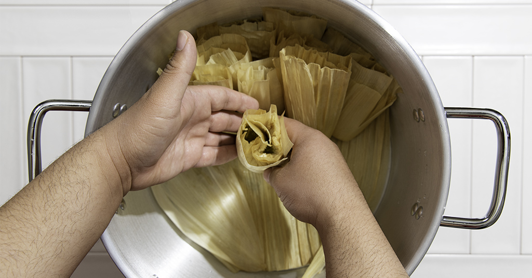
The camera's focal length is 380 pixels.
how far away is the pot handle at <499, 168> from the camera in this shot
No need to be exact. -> around 40 cm
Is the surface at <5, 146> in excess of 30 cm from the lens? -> yes
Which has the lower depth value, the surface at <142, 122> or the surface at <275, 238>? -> the surface at <142, 122>
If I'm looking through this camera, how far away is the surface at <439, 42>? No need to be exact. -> around 57 cm
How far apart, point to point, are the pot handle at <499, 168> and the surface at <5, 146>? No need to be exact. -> around 67 cm
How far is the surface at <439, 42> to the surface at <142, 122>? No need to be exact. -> around 45 cm
